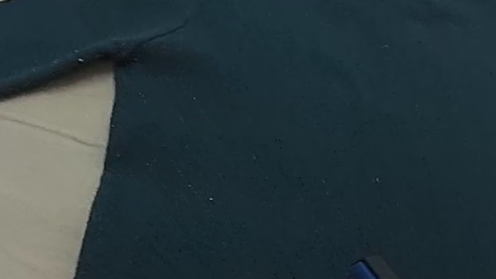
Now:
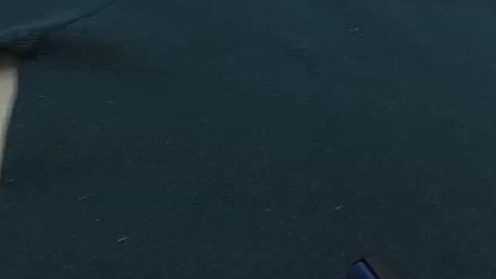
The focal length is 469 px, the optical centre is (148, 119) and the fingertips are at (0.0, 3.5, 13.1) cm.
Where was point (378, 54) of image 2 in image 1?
[404, 65]
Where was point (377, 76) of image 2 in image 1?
[403, 83]
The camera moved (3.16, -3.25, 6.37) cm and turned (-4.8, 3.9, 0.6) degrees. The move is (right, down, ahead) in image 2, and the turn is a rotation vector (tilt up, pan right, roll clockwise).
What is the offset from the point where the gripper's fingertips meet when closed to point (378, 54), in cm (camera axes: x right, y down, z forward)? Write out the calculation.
Same point in image 1: (404, 65)
Lens distortion: too large to triangulate
Depth ≈ 28.1 cm
Right of the camera ≈ 15.1 cm
Down from the camera ≈ -4.3 cm
Offset = (right, down, depth) − fingertips = (15.1, -4.3, 28.1) − (0.0, 3.5, 13.1) = (15.1, -7.8, 15.0) cm
Between the fingers? no
